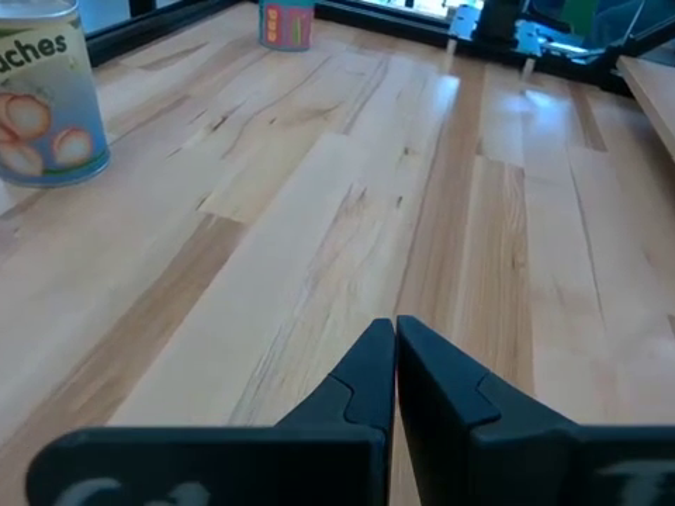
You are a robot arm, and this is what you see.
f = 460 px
range to the point at (602, 131) ... 19.4 inches
range to the point at (175, 391) ... 7.8 inches
range to the point at (80, 145) ... 11.3 inches
